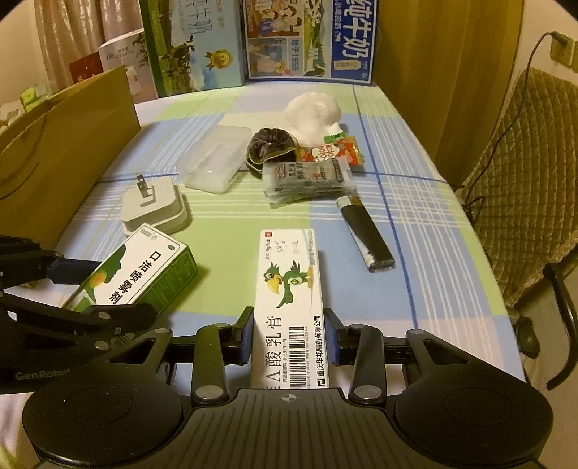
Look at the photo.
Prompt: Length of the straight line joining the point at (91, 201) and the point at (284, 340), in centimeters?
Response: 31.3

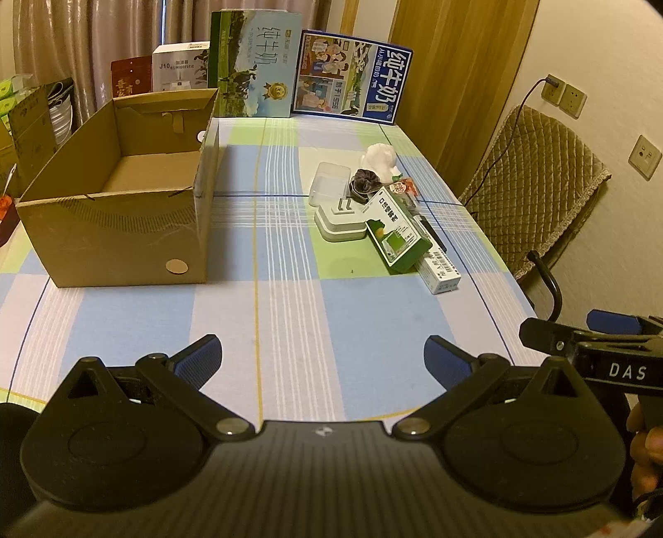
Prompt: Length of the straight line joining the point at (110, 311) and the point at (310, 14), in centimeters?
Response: 159.9

